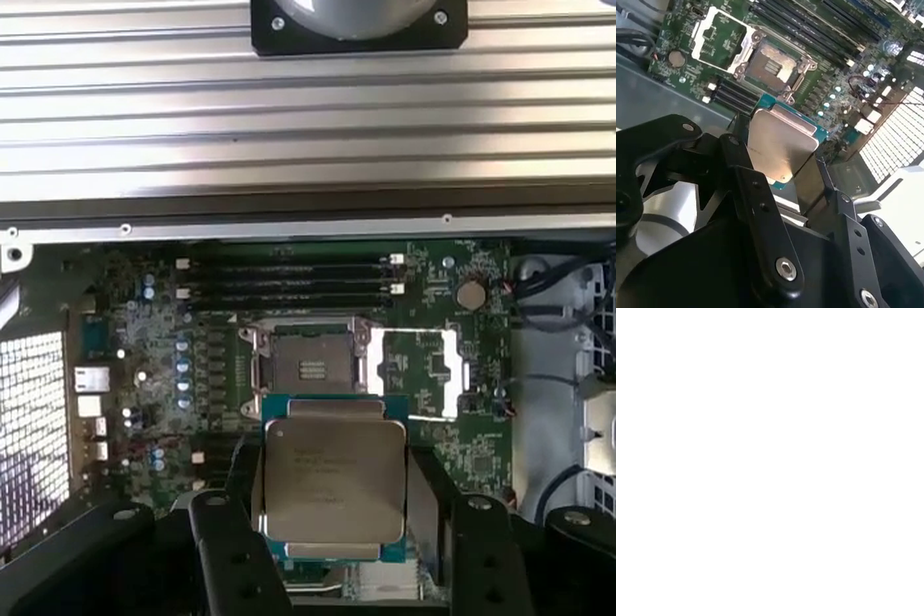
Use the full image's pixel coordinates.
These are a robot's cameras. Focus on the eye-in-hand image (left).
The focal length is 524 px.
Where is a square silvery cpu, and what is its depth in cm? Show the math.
Position in the image: (329, 485)
Edges: (334, 397), (334, 558)
Size in pixels = 558 − 397 = 161 px
True size ≈ 4.9 cm
Distance from the camera = focal length × true size / size in pixels = 524 × 4.9 / 161 = 15.9 cm
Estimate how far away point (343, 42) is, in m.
0.38
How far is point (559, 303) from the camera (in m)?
0.39
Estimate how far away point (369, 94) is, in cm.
38.8
